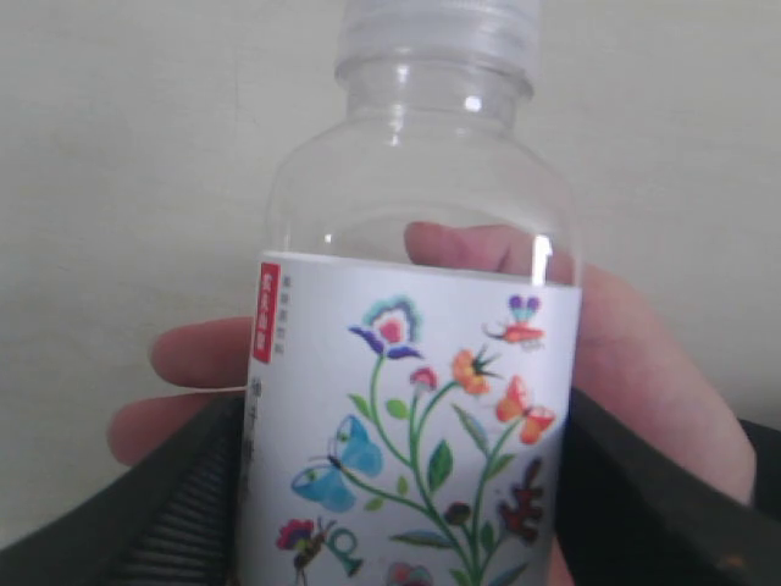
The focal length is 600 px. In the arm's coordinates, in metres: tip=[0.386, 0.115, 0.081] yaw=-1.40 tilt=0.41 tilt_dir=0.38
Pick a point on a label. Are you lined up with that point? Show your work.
Label: at (415, 404)
Spot straight below the gripper: (396, 439)
Error right in the image: about 0.004 m
Error up in the image: about 0.013 m
Image right, in the arm's axes = (cos(yaw), sin(yaw)) = (cos(-1.40), sin(-1.40)) = (0.170, -0.985)
Image up, in the arm's axes = (-sin(yaw), cos(yaw)) = (0.985, 0.170)
Move = error right * image right + error up * image up = 0.004 * (0.170, -0.985) + 0.013 * (0.985, 0.170) = (0.013, -0.002) m
New position = tip + move = (0.386, 0.115) + (0.013, -0.002) = (0.399, 0.113) m
Length of the move = sqrt(0.013^2 + (-0.002)^2) = 0.013 m
Lined up (within 0.02 m)? 0.013 < 0.02, so yes
